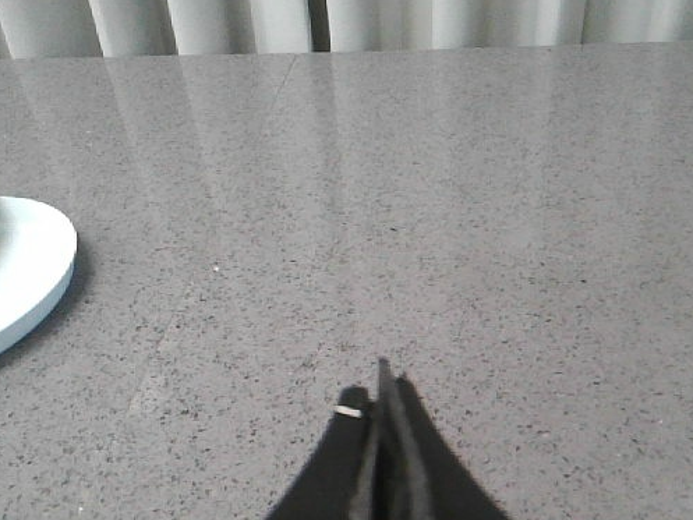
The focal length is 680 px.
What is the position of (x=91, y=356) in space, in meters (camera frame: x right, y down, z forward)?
(-0.136, 0.051, 0.373)

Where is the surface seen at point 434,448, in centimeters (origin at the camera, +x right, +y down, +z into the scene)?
(1.2, 2.5, 9.0)

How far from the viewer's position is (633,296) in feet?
1.250

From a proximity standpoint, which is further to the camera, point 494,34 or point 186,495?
point 494,34

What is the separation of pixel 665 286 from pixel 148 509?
0.293 metres

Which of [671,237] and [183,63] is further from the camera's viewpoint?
[183,63]

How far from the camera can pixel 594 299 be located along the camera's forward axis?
1.251 ft

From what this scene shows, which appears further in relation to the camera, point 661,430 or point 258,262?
point 258,262

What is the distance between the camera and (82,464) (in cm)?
31.4

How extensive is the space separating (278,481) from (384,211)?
224 mm

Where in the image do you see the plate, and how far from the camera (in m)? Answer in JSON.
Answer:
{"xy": [24, 273], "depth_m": 0.430}

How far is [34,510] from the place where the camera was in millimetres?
296

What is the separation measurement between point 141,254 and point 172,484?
0.619 feet

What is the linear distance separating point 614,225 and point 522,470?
20.8cm

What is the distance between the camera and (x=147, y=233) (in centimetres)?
47.1

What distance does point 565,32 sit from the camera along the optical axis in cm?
73.1

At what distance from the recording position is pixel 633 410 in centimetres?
31.5

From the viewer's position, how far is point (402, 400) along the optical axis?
0.344 ft
